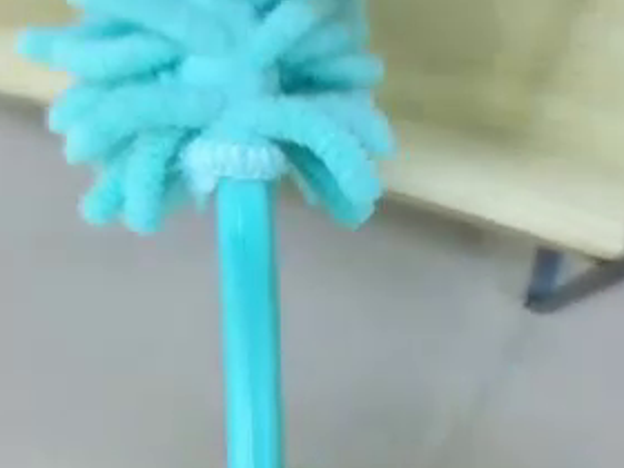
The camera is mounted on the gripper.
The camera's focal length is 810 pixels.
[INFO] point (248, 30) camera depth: 129 mm
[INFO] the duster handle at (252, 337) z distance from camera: 128 mm
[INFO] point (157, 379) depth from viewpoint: 407 mm
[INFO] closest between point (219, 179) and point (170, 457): point (219, 179)
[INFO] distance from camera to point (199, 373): 405 mm
